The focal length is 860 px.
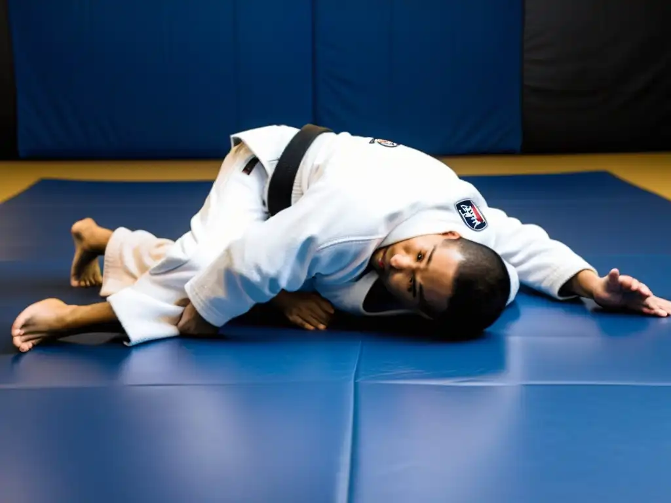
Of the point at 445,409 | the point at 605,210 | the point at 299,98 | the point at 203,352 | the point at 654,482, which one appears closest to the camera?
the point at 654,482

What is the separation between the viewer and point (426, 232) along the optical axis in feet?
7.00

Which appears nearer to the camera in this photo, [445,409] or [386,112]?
[445,409]

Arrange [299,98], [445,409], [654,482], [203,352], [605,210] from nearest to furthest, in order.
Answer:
[654,482], [445,409], [203,352], [605,210], [299,98]

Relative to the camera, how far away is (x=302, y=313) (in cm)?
235

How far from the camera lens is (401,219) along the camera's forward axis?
7.09 ft

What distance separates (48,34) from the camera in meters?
5.89

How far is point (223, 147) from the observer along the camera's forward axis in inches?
237

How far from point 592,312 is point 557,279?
0.45ft

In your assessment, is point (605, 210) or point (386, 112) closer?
point (605, 210)

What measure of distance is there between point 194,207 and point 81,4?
2.49m

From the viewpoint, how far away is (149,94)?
596 centimetres

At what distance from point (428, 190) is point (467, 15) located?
4.04 meters

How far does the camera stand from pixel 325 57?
234 inches

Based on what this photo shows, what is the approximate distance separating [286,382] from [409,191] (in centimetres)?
62

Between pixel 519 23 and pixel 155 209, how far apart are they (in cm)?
322

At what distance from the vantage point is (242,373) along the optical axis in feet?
6.47

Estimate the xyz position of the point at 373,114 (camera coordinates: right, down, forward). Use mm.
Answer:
(268, -961, 6023)

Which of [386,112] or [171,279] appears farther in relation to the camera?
[386,112]

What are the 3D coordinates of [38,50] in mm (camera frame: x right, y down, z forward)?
(-2042, -1380, 5914)

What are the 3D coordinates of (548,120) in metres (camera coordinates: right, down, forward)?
(1.53, -0.94, 6.19)

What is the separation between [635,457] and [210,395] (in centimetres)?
86

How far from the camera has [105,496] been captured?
1434 millimetres
